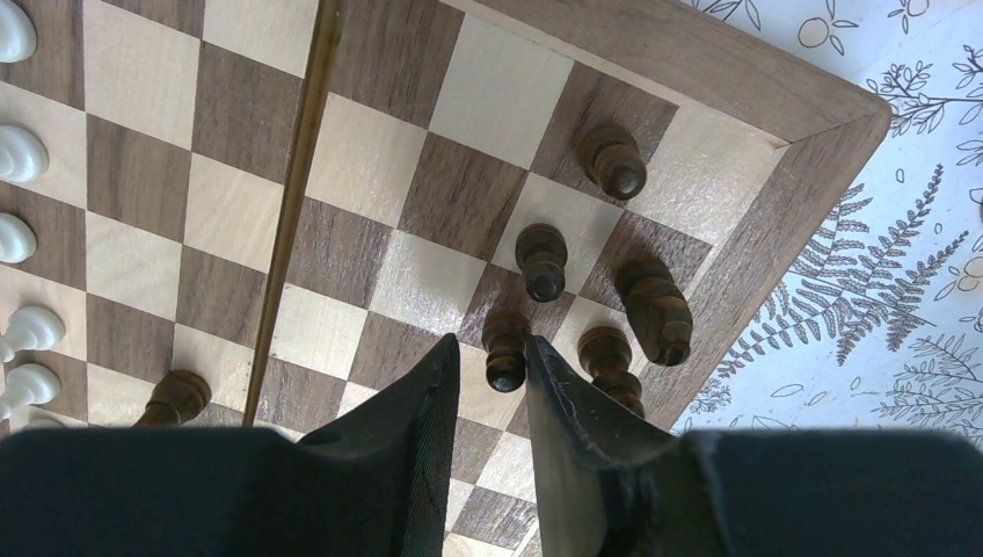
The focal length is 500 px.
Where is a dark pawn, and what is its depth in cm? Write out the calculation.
Location: (540, 246)
Edges: (517, 263), (565, 263)
Size in pixels = 565 − 517 = 48 px
Actual size ≈ 1.3 cm
Depth = focal length × actual size ÷ size in pixels = 500 × 1.3 ÷ 48 = 13.5 cm
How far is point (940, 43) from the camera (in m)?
0.14
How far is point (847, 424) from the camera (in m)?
0.21
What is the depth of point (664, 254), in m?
0.15
